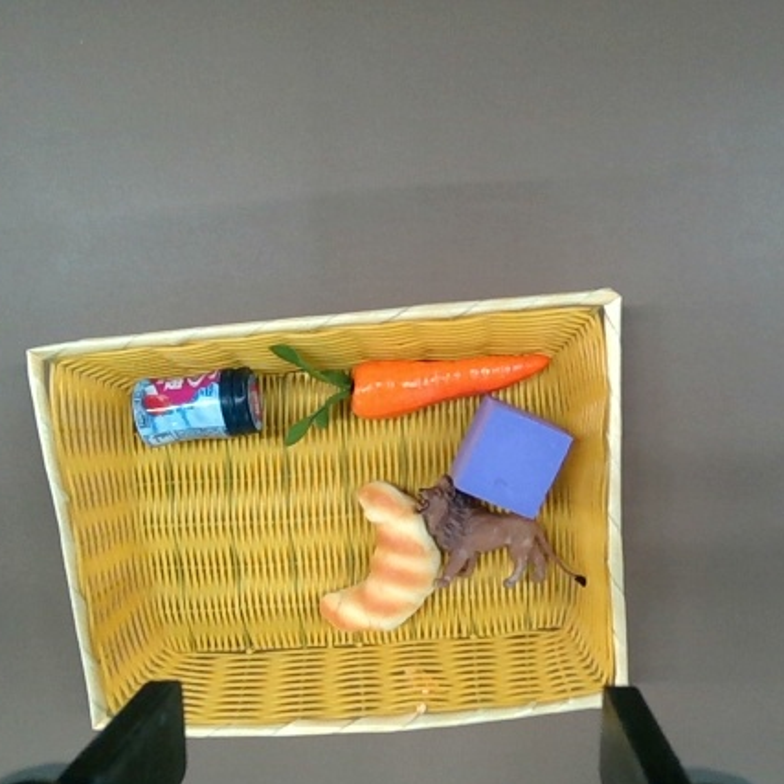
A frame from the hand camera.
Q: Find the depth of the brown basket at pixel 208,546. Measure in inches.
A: 21.5 in
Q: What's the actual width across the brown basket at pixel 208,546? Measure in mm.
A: 382 mm
